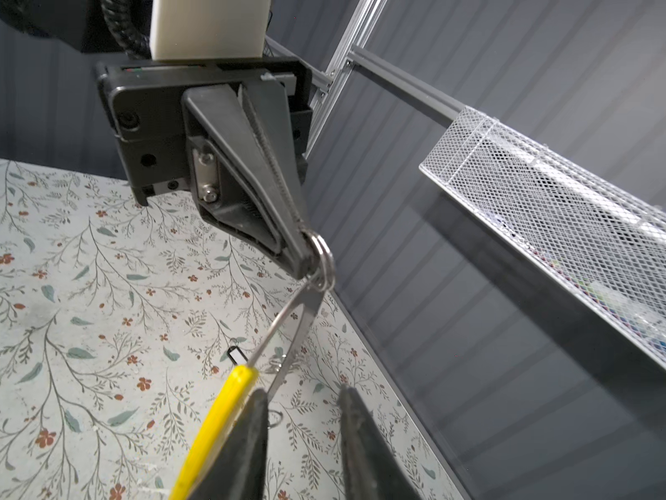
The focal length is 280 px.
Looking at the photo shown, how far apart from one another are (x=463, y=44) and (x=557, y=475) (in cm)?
70.3

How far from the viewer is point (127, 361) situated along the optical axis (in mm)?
346

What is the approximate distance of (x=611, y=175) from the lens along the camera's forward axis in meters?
0.430

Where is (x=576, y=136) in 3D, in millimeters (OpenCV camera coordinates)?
(362, -161, 455)

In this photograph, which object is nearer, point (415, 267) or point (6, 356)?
point (6, 356)

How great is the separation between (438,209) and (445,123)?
16.4 centimetres

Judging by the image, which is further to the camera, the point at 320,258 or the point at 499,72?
the point at 499,72

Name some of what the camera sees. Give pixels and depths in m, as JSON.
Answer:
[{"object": "black-rimmed tag", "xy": [237, 355], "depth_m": 0.443}]

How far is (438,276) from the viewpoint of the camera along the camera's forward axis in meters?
0.586

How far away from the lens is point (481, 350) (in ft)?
1.745

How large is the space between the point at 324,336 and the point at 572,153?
0.504m

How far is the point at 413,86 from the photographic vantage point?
61.2 cm

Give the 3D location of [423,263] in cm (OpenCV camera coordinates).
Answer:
(18.4, 2.7, 60.8)

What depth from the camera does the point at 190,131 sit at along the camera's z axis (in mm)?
115

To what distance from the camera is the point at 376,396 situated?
556 mm

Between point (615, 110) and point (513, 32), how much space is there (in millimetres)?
207

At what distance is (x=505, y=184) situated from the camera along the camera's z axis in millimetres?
424

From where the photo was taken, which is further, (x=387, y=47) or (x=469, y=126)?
(x=387, y=47)
